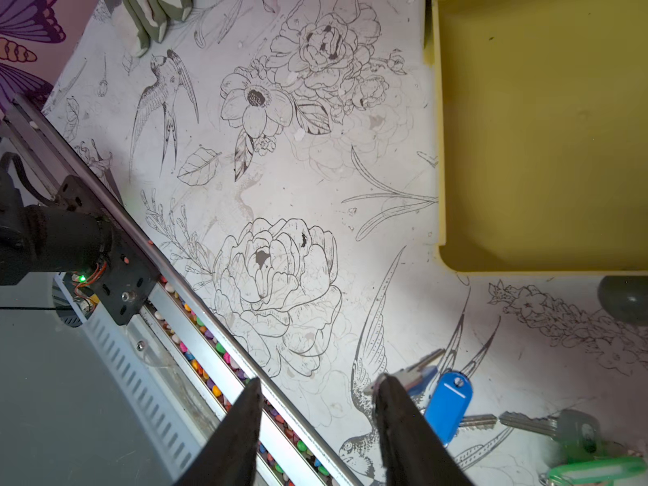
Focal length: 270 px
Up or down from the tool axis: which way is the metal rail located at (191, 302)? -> Down.
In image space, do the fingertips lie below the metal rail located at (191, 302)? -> Yes.
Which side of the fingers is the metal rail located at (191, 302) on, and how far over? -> 13.6cm left.
